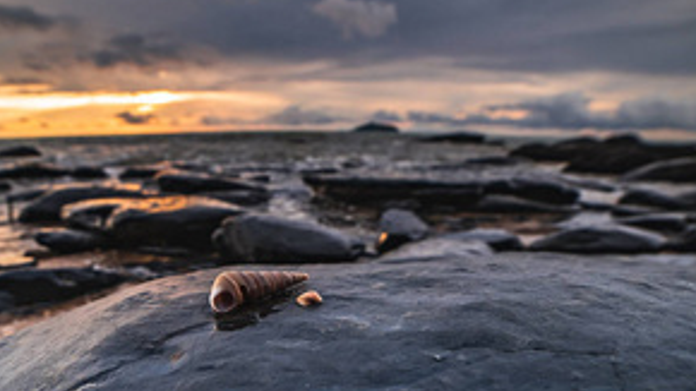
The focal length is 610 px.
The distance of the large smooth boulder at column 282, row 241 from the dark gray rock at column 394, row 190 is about 0.9 m.
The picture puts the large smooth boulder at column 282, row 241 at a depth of 1.0 m.
